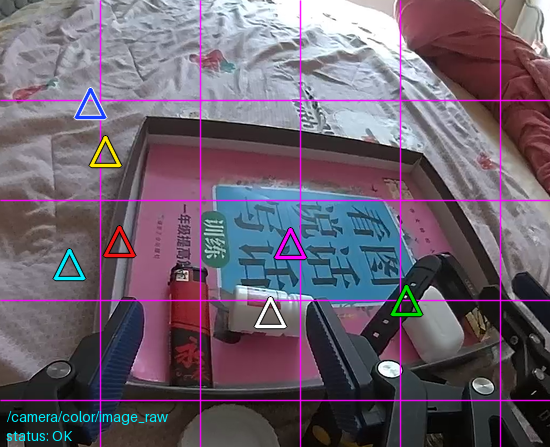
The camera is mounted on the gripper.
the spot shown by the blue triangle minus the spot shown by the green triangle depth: 0.154 m
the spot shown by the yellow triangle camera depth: 0.262 m
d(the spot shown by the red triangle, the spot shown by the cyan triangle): 0.042 m
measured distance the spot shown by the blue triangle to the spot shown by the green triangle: 0.347 m
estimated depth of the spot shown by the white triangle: 0.180 m
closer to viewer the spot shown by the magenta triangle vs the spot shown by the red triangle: the spot shown by the red triangle
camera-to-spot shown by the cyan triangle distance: 0.188 m
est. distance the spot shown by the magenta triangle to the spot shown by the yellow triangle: 0.179 m
